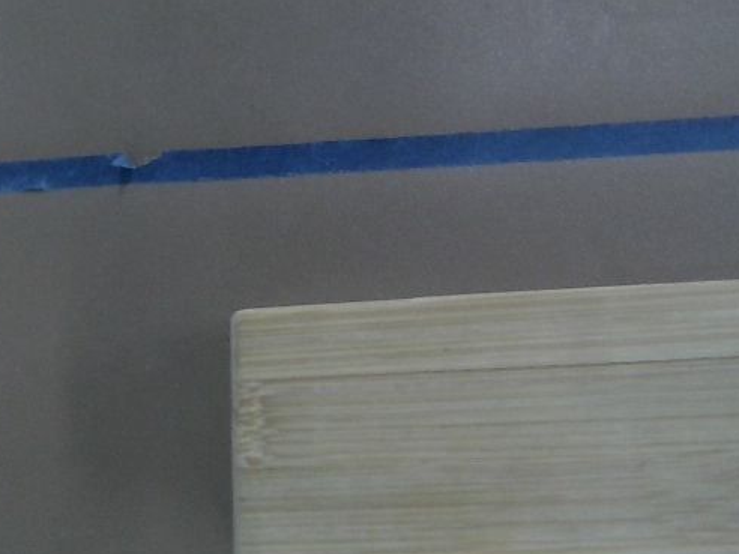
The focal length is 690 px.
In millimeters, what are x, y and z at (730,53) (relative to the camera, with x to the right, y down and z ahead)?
(106, -66, 198)

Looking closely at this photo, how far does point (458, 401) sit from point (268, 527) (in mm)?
60

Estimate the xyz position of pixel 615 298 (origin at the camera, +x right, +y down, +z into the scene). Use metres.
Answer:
(0.065, 0.006, 0.179)

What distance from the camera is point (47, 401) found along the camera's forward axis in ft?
0.705

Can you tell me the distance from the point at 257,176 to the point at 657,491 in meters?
0.143

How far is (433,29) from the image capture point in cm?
21.2

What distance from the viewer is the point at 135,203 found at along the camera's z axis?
0.218 meters

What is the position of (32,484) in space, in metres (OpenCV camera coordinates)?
(-0.100, 0.062, 0.212)

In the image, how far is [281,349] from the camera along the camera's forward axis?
0.190 meters

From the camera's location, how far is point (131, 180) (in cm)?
21.9

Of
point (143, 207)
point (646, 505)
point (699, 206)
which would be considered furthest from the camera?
point (143, 207)

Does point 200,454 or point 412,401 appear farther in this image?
point 200,454

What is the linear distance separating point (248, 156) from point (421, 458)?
104 millimetres

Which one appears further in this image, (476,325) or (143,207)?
(143,207)

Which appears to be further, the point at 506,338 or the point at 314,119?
the point at 314,119

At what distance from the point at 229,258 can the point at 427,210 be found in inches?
2.41

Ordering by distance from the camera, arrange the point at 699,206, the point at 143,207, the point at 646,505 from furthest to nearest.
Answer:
the point at 143,207, the point at 699,206, the point at 646,505

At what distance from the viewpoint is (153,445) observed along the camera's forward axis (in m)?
0.208

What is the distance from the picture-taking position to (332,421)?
18.5cm

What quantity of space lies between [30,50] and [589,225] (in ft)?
0.603

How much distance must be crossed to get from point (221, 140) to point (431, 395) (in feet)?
0.334

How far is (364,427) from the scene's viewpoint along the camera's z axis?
184 millimetres

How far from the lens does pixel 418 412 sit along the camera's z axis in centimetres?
18.2
